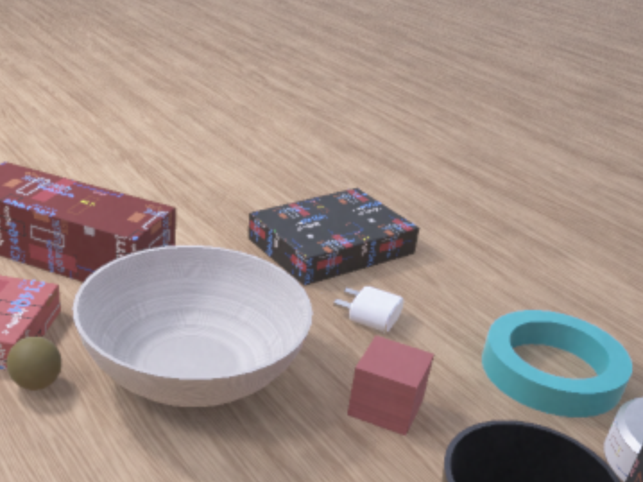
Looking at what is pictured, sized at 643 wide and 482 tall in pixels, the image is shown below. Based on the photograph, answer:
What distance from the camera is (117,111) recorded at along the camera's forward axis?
3.517 feet

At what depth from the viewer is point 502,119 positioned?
118.1 centimetres

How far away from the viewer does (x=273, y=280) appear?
0.64m

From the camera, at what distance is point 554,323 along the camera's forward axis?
683mm

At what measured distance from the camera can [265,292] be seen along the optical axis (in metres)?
0.65

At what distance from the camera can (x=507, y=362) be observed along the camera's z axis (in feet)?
2.05

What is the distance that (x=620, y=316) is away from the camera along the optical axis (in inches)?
29.46

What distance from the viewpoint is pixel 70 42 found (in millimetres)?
1328
